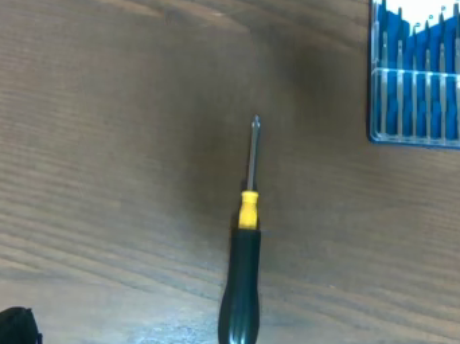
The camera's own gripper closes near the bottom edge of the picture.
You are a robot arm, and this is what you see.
[INFO] the yellow collar at <249, 211> z distance from camera: 26.3 centimeters
